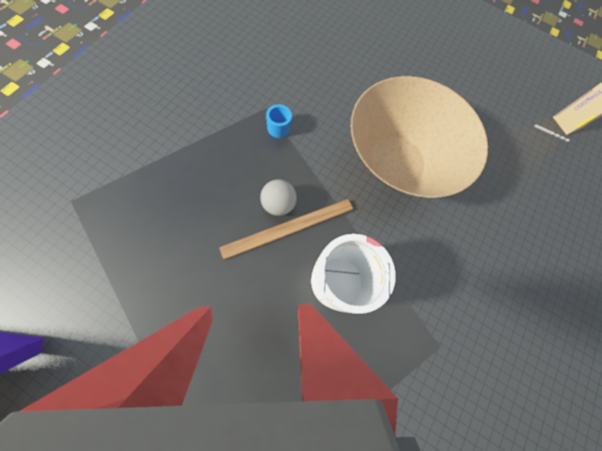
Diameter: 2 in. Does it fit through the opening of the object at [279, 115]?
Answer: Nope
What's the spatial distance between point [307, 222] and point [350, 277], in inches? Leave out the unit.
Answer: 3
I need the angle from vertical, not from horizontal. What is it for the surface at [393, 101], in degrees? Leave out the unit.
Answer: 34
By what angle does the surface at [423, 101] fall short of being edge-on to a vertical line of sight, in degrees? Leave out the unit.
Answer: 34
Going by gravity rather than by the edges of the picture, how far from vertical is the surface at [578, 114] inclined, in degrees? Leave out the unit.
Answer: 0
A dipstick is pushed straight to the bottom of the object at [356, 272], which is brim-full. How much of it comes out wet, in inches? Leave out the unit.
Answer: 3
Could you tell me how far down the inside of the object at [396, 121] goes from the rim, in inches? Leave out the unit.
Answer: 2
